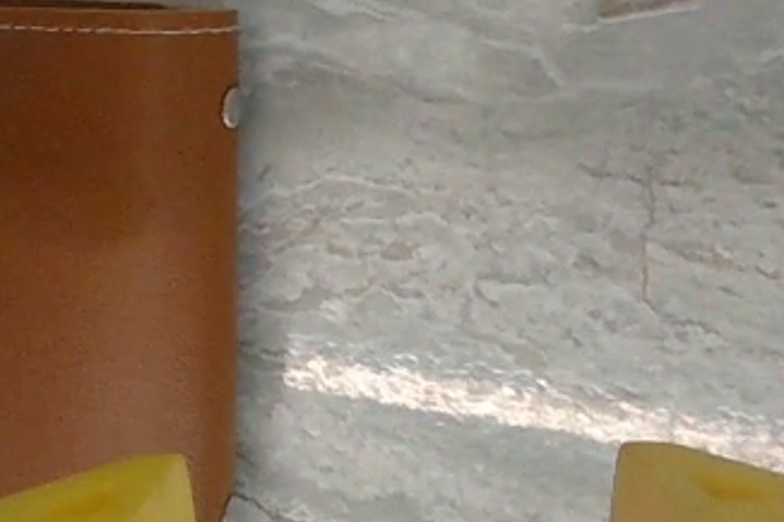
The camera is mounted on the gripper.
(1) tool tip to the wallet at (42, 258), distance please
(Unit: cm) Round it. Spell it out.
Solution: eight centimetres
